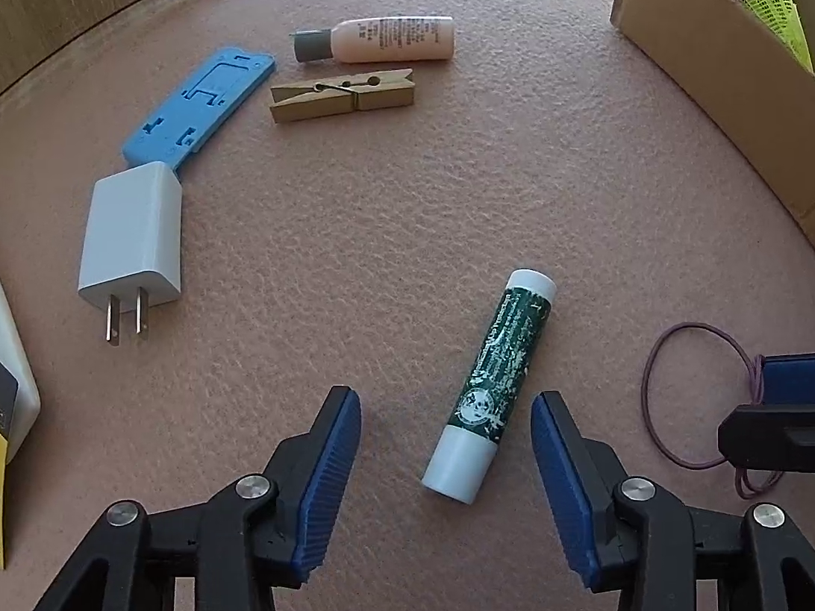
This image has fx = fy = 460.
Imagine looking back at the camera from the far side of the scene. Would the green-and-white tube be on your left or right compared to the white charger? left
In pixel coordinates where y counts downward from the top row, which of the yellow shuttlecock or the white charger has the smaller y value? the yellow shuttlecock
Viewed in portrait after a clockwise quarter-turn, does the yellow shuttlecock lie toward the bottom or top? bottom
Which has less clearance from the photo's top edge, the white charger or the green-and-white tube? the white charger
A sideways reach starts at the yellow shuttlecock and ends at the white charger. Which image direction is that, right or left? left
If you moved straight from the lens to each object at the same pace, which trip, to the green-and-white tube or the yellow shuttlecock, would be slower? the yellow shuttlecock
